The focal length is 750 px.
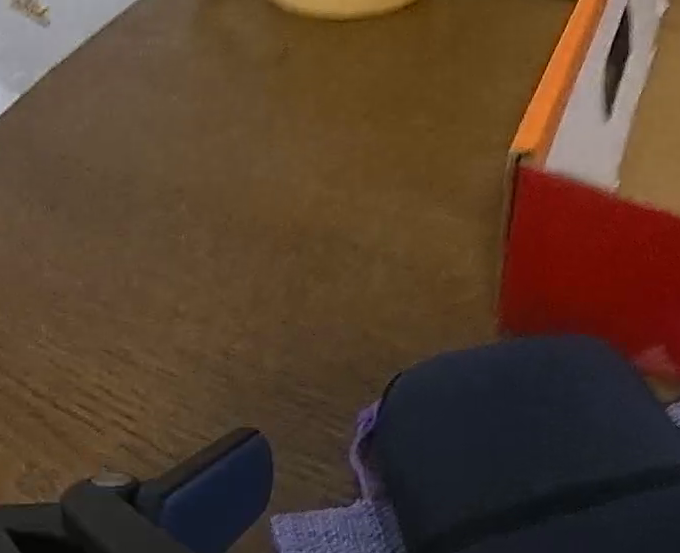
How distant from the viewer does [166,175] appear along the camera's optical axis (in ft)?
0.952

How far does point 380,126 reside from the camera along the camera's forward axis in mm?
300

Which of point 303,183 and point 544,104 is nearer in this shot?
point 544,104

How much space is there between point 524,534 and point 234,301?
0.135 metres

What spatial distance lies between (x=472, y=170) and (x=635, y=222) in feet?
0.393

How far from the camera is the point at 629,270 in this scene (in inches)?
7.01

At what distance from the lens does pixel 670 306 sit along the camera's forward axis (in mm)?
180

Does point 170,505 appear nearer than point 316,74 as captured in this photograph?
Yes

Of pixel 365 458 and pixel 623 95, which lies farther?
pixel 623 95

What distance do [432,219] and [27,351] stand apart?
150mm

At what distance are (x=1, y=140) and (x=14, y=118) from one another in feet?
0.051

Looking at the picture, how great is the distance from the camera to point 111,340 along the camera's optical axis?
0.788ft

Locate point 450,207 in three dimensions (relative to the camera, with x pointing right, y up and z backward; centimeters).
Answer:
(4.0, 2.5, -26.8)

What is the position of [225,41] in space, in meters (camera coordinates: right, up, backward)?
(-0.059, 0.113, -0.352)

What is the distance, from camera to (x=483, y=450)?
163mm

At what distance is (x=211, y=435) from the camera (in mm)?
215

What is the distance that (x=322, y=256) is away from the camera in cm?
25.7

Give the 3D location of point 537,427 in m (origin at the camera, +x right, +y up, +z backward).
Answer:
(0.044, -0.035, -0.165)

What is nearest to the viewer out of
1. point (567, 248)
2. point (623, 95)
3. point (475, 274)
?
point (567, 248)

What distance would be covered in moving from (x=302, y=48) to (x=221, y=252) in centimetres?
12.9

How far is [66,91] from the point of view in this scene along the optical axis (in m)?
0.336

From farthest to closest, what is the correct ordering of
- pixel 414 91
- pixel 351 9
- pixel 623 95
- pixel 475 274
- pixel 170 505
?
pixel 351 9
pixel 414 91
pixel 623 95
pixel 475 274
pixel 170 505

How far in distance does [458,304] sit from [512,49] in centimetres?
15.6
